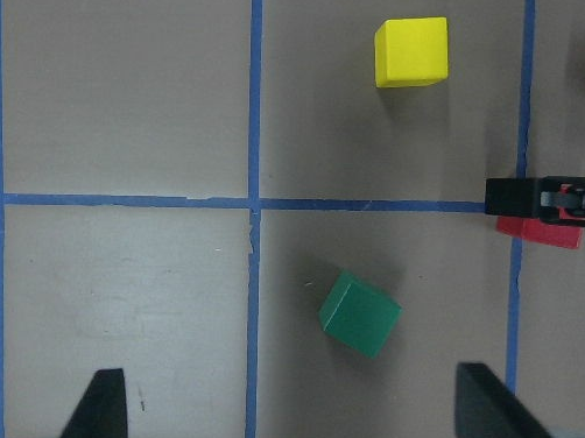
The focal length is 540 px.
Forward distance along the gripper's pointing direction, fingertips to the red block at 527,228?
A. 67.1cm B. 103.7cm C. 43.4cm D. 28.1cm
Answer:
D
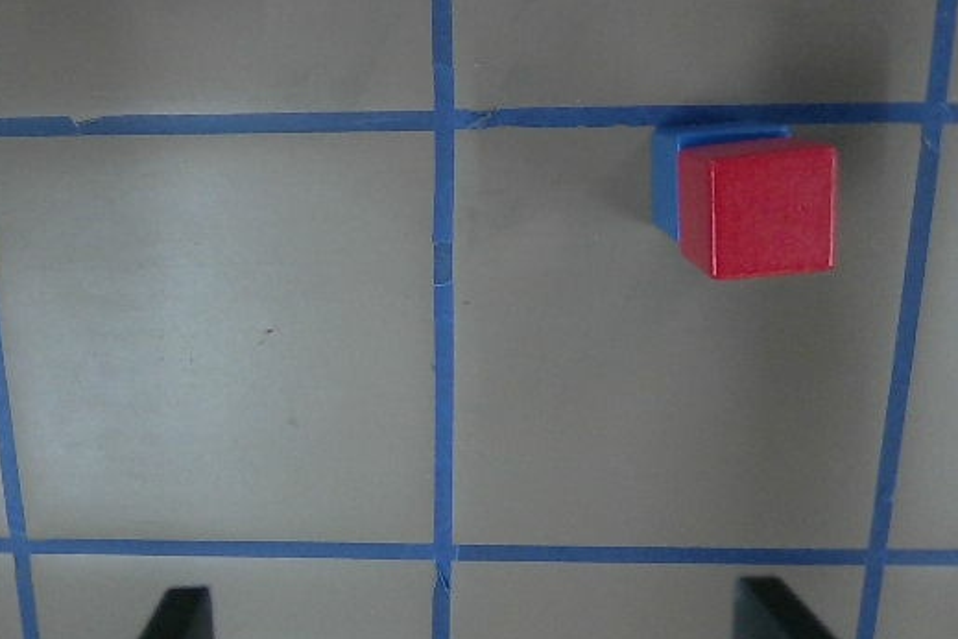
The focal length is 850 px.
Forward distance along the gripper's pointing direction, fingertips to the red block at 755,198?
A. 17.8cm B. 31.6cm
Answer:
A
